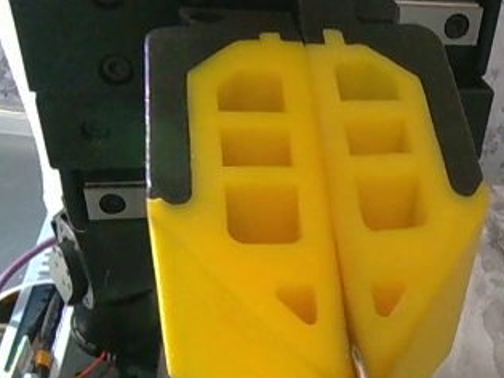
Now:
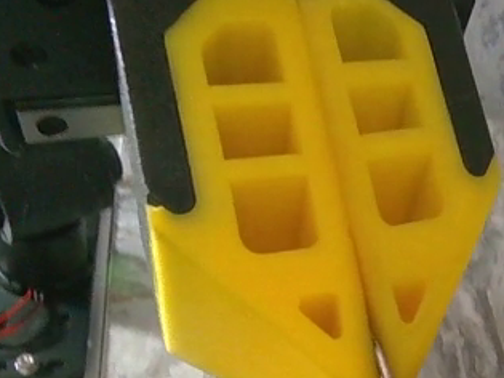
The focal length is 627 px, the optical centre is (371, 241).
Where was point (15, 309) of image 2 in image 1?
[89, 369]
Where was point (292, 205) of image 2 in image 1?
moved
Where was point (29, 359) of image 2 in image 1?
out of view
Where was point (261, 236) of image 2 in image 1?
moved
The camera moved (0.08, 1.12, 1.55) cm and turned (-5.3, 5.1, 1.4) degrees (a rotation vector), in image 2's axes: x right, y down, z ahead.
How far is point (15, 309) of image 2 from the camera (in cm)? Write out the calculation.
Match in image 1: (89, 369)
Lens distortion: small
Corrected for the turn = (89, 369) rotated by (5.3, -5.1, -1.4) degrees = (27, 322)
Shift in y = 322 - 309 = 13 px
Pixels from centre = 322 - 241 = 81 px
Depth = (focal length * move down - pixels from centre * move ahead) / shift = (627 * 1.12 - 81 * 1.55) / 13 = (702.24 - 125.55) / 13 = 576.69 / 13 = 44.4 cm
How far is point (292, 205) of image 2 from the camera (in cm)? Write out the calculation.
Match in image 1: it moved, so can't triangulate
Depth by eye: about 8.7 cm
